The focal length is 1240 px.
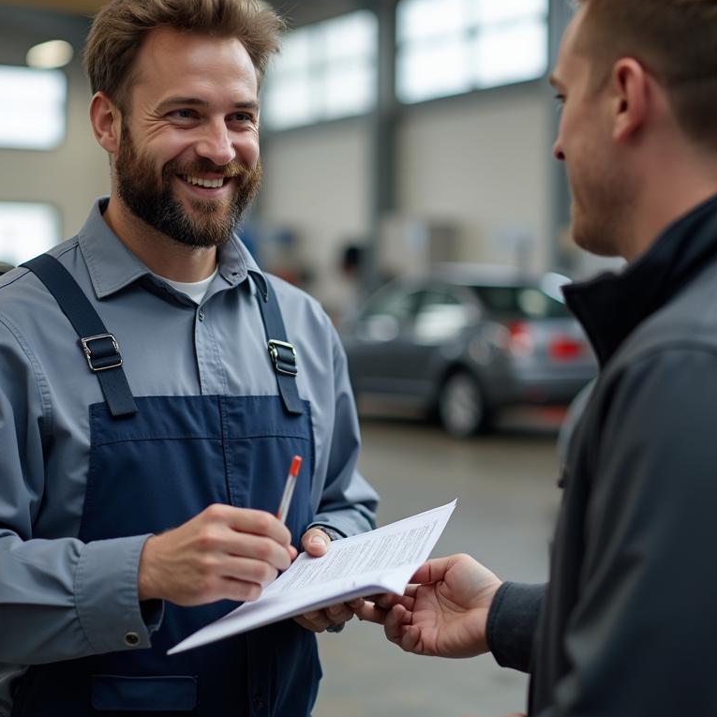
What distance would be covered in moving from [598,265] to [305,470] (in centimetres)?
1240

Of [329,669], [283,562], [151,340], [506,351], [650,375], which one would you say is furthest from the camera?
[506,351]

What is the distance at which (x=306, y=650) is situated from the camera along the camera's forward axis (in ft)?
6.80

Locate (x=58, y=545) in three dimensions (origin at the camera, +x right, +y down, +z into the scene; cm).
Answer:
(-42, 26, 173)

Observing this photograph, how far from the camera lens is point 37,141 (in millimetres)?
26115

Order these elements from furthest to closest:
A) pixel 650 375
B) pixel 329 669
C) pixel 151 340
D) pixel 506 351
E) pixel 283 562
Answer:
pixel 506 351, pixel 329 669, pixel 151 340, pixel 283 562, pixel 650 375

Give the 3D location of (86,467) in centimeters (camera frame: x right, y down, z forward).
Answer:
(-40, 16, 185)

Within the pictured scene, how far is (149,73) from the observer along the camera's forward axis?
2058mm

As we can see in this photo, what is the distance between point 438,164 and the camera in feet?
66.0

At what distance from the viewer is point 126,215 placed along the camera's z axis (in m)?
2.10

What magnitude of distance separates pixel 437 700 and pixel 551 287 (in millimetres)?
7922

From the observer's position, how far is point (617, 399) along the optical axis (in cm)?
115

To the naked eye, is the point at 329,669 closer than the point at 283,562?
No

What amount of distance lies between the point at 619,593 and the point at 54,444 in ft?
3.35

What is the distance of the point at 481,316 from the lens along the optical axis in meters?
11.7

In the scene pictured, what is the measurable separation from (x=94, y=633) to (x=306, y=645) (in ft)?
1.55

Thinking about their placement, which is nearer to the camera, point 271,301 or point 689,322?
point 689,322

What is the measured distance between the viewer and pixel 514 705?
4.60 metres

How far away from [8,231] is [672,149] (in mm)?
26210

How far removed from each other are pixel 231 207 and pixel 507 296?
9.89 metres

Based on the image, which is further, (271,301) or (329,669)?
(329,669)

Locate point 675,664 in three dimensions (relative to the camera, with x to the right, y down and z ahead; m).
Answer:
(0.27, 0.26, 1.07)

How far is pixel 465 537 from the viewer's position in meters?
7.12
